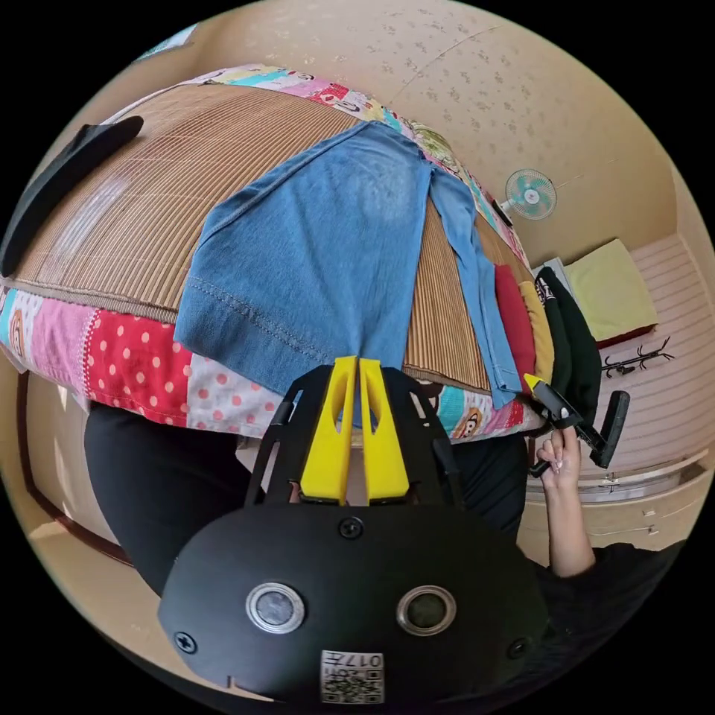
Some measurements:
The nearer to the camera, of the spot at pixel (x=439, y=290) and the spot at pixel (x=546, y=307), is the spot at pixel (x=439, y=290).
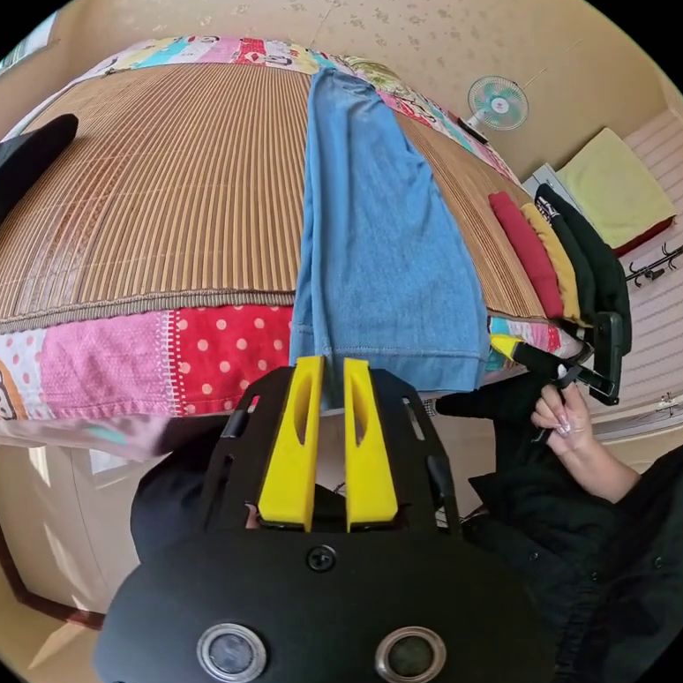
The nearer to the camera, of the spot at pixel (x=173, y=379) and the spot at pixel (x=321, y=296), is the spot at pixel (x=173, y=379).
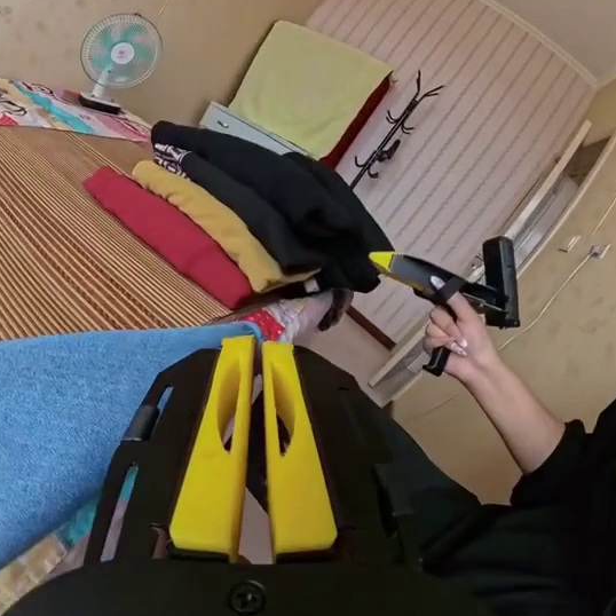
The nearer to the camera, of the spot at pixel (x=124, y=198) and the spot at pixel (x=441, y=167), is the spot at pixel (x=124, y=198).
